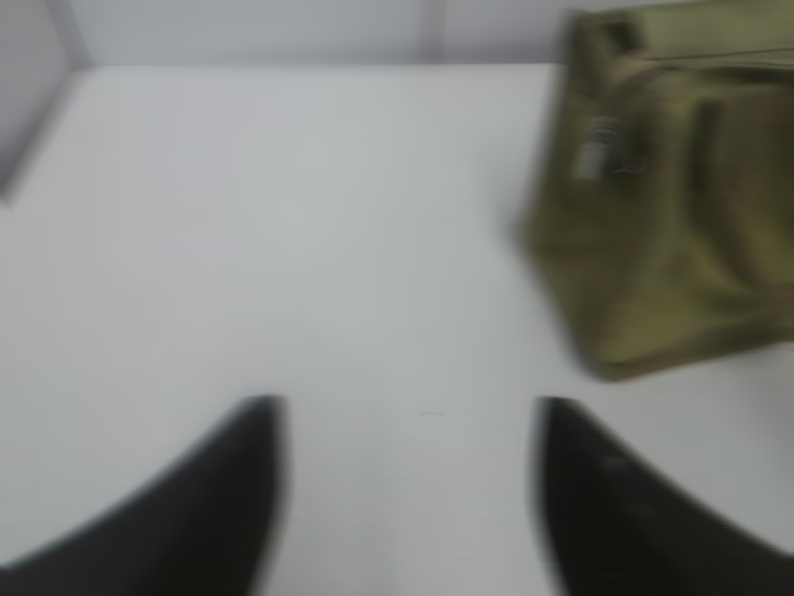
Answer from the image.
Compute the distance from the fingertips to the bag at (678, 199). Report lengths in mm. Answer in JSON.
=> {"answer_mm": 258}
